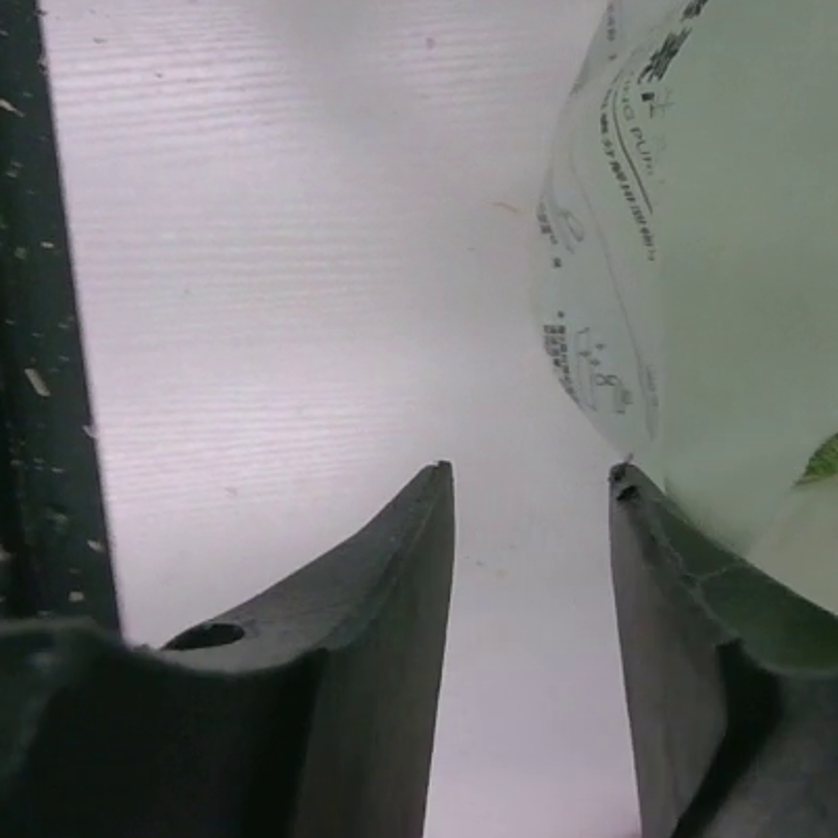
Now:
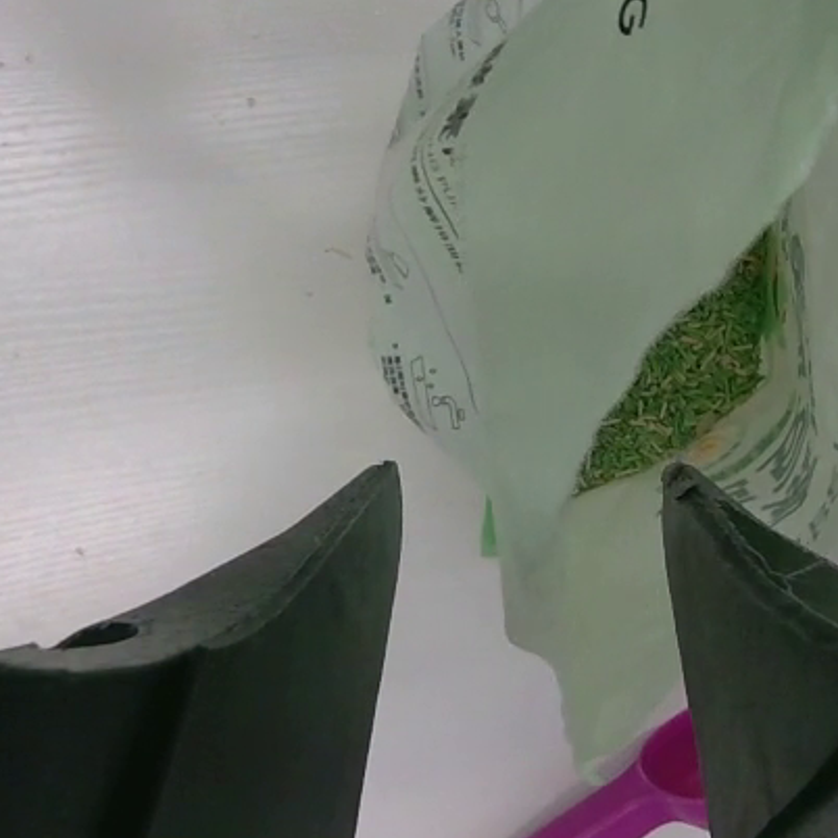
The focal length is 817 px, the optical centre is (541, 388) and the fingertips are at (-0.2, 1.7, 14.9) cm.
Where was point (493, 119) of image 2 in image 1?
[709, 59]
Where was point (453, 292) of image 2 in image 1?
[633, 261]
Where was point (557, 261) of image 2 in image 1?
[772, 241]
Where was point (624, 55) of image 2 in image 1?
out of view
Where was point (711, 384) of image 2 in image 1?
out of view
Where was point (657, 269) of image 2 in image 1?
out of view
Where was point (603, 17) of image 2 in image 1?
out of view
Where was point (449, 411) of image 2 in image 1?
[613, 392]
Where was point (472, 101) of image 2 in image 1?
[683, 36]
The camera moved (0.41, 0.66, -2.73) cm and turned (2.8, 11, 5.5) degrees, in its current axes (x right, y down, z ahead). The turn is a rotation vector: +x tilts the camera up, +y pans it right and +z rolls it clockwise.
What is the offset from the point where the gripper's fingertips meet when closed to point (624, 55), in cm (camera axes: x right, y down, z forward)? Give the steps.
Same point in image 1: out of view, so can't triangulate
Depth by eye ≈ 13.5 cm
Right of the camera = (x − centre x) × depth ÷ focal length = (624 − 541) × 13.5 ÷ 817 = 1.4 cm
Down from the camera = (y − centre y) × depth ÷ focal length = (55 − 388) × 13.5 ÷ 817 = -5.5 cm
Offset = (right, down, depth) − fingertips = (1.4, -5.5, 13.5) − (-0.2, 1.7, 14.9) = (1.6, -7.2, -1.4) cm
If I closed now, would that point be between the fingertips? no
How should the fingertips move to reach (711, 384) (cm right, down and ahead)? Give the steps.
Same point in image 1: out of view, so can't triangulate
Depth by eye ≈ 29.0 cm
Right of the camera = (x − centre x) × depth ÷ focal length = (711 − 541) × 29.0 ÷ 817 = 6.0 cm
Down from the camera = (y − centre y) × depth ÷ focal length = (384 − 388) × 29.0 ÷ 817 = -0.1 cm
Offset = (right, down, depth) − fingertips = (6.0, -0.1, 29.0) − (-0.2, 1.7, 14.9) = (6.2, -1.8, 14.1) cm
If I closed now, would that point be between the fingertips? no
